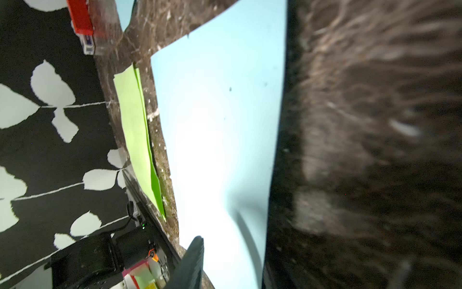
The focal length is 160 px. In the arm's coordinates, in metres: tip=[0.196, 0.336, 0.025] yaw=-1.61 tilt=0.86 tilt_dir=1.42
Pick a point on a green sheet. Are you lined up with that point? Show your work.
Green sheet: pixel (127, 80)
Spot straight below the gripper: (244, 229)
Error right in the picture ≈ -0.223 m
Error up in the picture ≈ 0.080 m
Picture right, in the arm's axes = (cos(yaw), sin(yaw)) = (cos(-1.61), sin(-1.61)) = (-0.039, -0.999)
Picture up, in the arm's axes = (-sin(yaw), cos(yaw)) = (0.999, -0.039)
Move = error right × picture right + error up × picture up = -0.223 × (-0.039, -0.999) + 0.080 × (0.999, -0.039) = (0.089, 0.220) m
Target = tip + move = (0.196, 0.336) + (0.089, 0.220) = (0.285, 0.556) m
Length of the move = √(0.089² + 0.220²) = 0.237 m
Lined up (within 0.02 m)? 0.237 ≥ 0.02, so no
